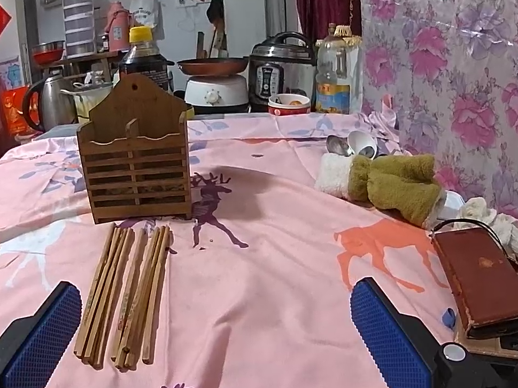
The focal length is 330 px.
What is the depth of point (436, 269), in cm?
30.6
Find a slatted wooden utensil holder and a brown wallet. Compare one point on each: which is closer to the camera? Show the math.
Slatted wooden utensil holder: pixel (135, 157), depth ≈ 42.1 cm
Brown wallet: pixel (491, 297), depth ≈ 21.1 cm
Depths: 21.1 < 42.1
Closer to the camera: brown wallet
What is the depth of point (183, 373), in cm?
22.9
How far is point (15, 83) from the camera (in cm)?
217.8
